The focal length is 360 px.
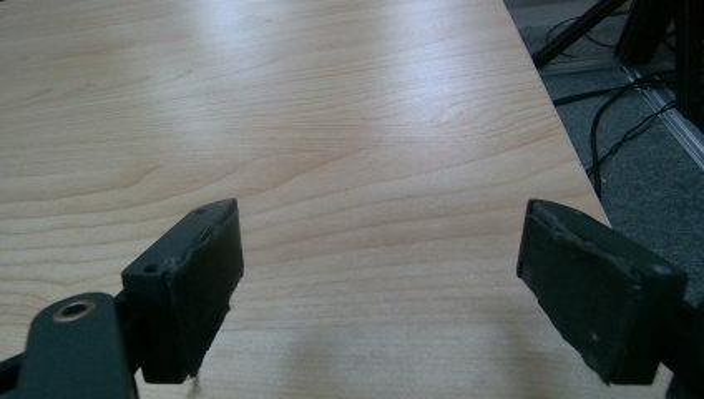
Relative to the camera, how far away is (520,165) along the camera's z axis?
147 mm

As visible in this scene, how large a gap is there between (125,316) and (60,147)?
21.1 centimetres

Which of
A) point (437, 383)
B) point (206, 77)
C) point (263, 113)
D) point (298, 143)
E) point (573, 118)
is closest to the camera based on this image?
point (437, 383)

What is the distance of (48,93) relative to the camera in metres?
0.268

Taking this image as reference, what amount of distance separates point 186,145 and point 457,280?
156mm

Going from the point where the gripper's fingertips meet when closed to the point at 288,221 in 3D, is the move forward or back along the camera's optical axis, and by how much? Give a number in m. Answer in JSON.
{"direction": "forward", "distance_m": 0.037}

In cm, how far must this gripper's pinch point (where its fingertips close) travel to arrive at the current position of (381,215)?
3.1

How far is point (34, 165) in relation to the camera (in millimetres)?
210

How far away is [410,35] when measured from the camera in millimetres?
230

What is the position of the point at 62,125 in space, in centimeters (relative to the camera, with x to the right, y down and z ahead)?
(-18.9, -4.8, 23.4)

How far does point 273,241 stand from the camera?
0.473 ft

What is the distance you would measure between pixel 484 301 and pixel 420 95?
0.372 feet

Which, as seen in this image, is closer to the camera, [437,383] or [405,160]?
[437,383]

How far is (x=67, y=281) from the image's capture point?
0.491ft

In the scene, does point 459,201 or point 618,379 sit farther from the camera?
point 459,201

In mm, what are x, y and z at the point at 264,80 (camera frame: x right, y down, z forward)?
(-54, -74, 225)

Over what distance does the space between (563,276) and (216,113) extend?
0.194 metres

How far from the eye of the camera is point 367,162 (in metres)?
0.164

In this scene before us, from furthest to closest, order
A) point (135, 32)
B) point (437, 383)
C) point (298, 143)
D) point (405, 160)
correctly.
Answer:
1. point (135, 32)
2. point (298, 143)
3. point (405, 160)
4. point (437, 383)

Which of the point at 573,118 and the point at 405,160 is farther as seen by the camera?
the point at 573,118

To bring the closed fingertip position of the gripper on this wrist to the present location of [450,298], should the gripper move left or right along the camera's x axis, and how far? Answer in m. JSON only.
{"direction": "right", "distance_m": 0.023}

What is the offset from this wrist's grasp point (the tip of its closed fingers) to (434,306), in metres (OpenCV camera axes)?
(0.018, 0.028, 0.004)

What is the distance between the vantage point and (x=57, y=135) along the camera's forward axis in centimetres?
22.7

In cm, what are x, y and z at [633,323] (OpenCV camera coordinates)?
(4.9, 2.1, 6.2)

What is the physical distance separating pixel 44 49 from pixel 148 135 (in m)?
0.229

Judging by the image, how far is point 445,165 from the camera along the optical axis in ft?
0.506

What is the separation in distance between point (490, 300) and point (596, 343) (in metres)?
0.046
